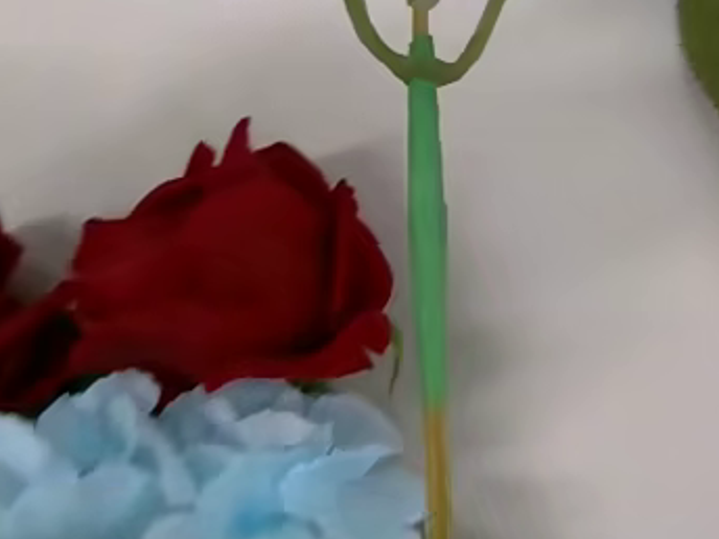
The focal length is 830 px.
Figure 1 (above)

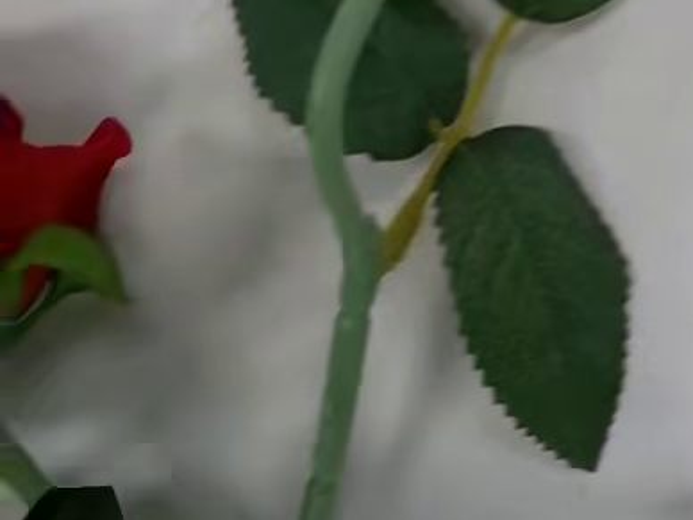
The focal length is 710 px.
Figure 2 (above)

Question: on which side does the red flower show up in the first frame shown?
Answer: Left.

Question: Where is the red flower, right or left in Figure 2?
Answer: Left.

